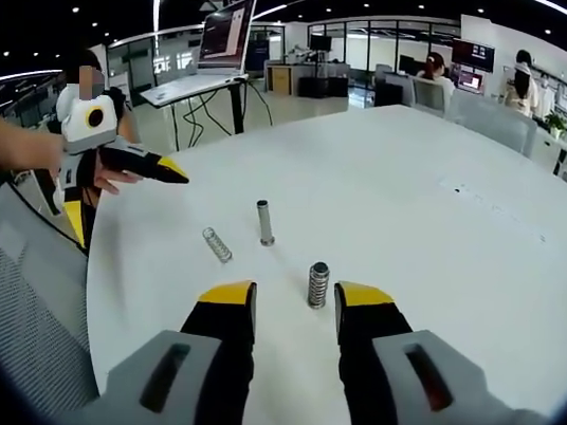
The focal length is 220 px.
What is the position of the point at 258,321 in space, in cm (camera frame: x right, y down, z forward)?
(-2.3, 10.3, 19.2)

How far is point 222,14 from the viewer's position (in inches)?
20.43

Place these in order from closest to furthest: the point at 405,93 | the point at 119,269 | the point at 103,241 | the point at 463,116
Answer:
the point at 119,269 → the point at 103,241 → the point at 463,116 → the point at 405,93

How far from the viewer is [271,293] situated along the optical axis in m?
0.218

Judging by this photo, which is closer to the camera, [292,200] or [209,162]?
[292,200]

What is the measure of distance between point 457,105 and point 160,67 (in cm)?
564.0

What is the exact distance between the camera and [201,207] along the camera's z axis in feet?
1.111

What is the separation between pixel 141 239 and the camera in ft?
0.907

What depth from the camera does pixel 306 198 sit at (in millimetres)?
357

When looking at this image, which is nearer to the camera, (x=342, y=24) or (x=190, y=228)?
(x=190, y=228)

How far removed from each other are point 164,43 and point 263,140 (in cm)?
559.8

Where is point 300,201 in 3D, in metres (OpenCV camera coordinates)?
(0.027, -0.018, 0.351)

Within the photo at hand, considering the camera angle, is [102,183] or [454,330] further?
[102,183]

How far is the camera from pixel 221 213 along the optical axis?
0.328m

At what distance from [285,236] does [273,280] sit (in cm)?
7.2

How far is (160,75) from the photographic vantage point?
3.952 m

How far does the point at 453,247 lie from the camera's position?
24.8cm

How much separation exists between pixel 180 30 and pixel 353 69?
4.467m

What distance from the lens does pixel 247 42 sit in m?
0.473

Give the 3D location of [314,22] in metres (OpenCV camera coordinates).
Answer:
(0.839, -5.161, 4.470)

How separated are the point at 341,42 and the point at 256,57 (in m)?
2.261

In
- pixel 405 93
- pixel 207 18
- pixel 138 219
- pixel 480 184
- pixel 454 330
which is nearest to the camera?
pixel 454 330

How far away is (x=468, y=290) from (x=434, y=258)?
66mm
